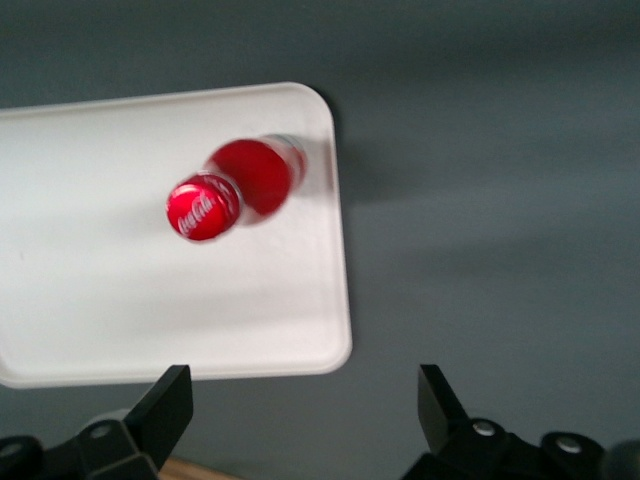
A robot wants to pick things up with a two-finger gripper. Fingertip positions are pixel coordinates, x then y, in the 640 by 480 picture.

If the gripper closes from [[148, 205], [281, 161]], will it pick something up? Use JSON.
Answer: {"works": true}

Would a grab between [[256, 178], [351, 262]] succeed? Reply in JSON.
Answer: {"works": false, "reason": "finger_hits_object"}

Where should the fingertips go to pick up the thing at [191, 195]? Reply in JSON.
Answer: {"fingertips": [[203, 142], [264, 228]]}

